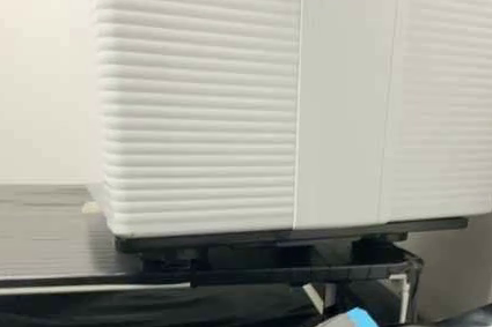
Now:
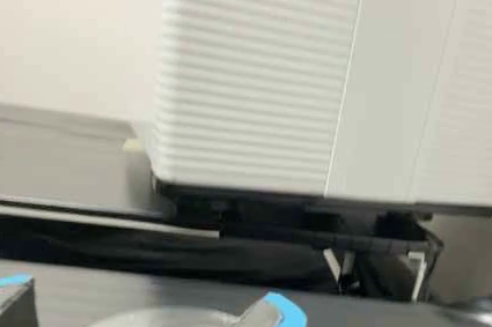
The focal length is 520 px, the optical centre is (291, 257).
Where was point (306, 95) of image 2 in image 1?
[258, 128]
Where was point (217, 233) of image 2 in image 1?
[187, 285]
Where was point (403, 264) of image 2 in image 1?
[386, 288]
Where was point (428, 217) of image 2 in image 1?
[404, 237]
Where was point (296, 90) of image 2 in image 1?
[248, 125]
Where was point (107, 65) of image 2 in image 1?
[60, 134]
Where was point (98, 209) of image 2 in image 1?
[58, 277]
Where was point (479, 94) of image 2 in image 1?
[433, 106]
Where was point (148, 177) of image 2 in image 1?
[109, 236]
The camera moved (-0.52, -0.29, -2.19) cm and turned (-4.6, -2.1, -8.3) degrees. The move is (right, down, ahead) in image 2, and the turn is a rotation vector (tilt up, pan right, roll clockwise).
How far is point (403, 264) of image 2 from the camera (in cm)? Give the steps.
Match in image 1: (386, 288)
Lens distortion: small
Without the rotation = (386, 288) rotated by (4.6, 2.1, 8.3) degrees = (403, 261)
Parallax in y = 261 - 264 = -3 px, too small to triangulate
Depth ≈ 66.9 cm
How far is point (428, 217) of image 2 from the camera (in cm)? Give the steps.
Match in image 1: (404, 237)
Lens distortion: small
Without the rotation = (404, 237) rotated by (4.6, 2.1, 8.3) degrees = (429, 213)
Parallax in y = 213 - 217 = -4 px, too small to triangulate
Depth ≈ 62.0 cm
